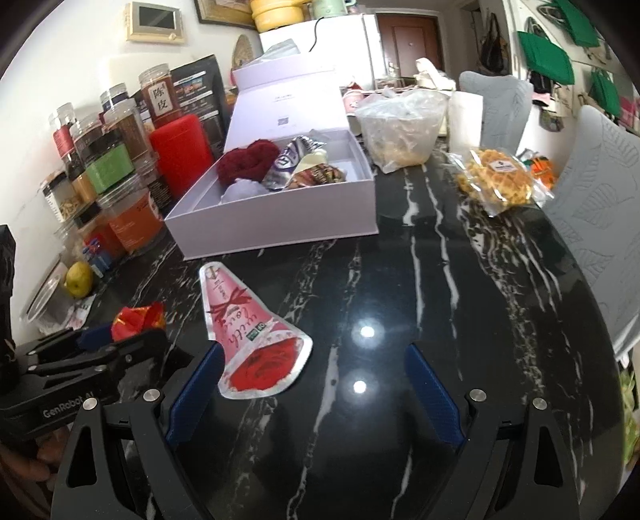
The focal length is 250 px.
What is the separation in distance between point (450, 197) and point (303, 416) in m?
0.29

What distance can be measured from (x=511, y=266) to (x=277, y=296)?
21.4 centimetres

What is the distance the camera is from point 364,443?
11.1cm

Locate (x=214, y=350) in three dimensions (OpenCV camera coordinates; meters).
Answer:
(-0.045, 0.035, 0.101)

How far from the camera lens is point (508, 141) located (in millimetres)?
405

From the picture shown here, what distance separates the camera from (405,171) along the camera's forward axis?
0.33 m

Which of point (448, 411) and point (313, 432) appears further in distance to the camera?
point (313, 432)

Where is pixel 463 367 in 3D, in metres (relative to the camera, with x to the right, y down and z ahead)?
(0.095, 0.060, 0.129)

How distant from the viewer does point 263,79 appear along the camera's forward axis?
16.51 inches

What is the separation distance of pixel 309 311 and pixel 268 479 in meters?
0.12

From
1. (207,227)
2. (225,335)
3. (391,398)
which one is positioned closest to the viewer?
(391,398)

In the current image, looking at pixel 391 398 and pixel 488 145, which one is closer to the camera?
pixel 391 398

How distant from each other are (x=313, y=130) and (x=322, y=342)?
337 millimetres

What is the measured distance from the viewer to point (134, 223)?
27.1 cm

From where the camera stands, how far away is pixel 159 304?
152 mm

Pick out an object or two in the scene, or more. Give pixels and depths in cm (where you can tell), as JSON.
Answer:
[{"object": "black marble table", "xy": [400, 280], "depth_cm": 19.0}, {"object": "open white box", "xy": [280, 228], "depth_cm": 23.4}, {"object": "pink cone-shaped pouch", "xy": [248, 331], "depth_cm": 16.8}, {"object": "clear plastic bag", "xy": [400, 128]}]

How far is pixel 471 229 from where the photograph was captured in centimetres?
21.8

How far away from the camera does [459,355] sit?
0.14 metres
